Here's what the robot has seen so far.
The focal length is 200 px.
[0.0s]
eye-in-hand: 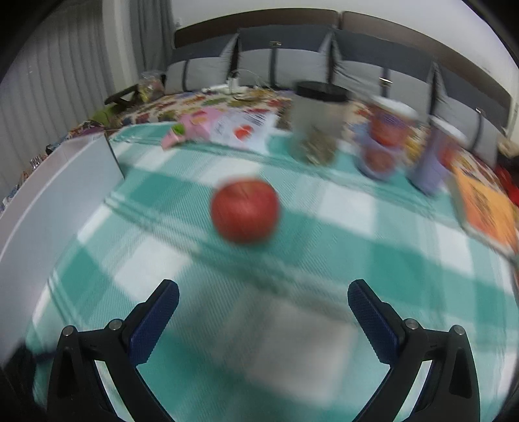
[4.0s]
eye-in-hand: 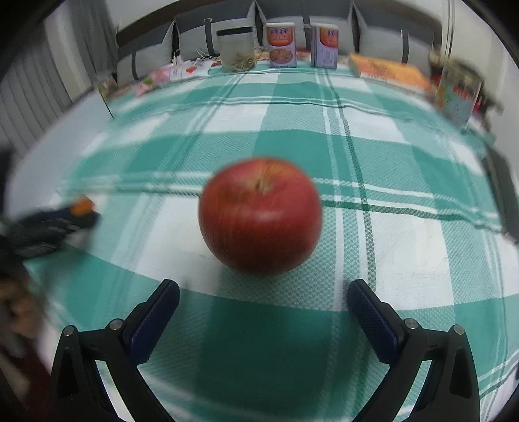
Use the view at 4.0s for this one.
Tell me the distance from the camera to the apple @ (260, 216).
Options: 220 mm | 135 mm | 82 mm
82 mm
